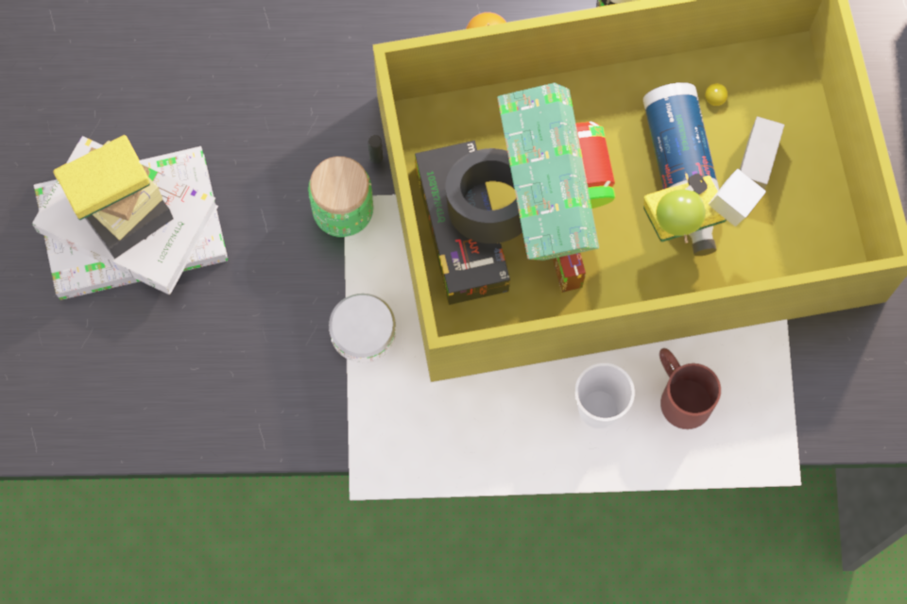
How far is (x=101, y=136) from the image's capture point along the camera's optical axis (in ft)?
8.541

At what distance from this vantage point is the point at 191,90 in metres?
2.622

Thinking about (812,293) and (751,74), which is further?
(751,74)

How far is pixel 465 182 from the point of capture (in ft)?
8.170

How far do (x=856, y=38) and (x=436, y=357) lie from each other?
0.664 m

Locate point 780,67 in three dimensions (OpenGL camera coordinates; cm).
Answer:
(43.9, 31.4, -263.1)

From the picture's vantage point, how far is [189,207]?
8.236 feet

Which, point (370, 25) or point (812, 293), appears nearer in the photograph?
point (812, 293)

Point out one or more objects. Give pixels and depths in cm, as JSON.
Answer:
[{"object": "block", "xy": [736, 197], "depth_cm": 242.4}]

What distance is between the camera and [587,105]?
2.615 metres

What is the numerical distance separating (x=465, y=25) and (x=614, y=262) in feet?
1.271

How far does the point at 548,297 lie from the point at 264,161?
1.370 ft

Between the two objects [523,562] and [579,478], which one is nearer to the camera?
[579,478]

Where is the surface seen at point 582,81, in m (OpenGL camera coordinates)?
(0.172, 0.295, -2.624)

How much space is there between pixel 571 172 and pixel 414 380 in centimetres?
35.7

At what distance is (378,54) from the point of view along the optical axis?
8.049ft

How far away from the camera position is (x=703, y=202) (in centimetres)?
241.7

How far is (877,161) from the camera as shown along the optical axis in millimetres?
2428
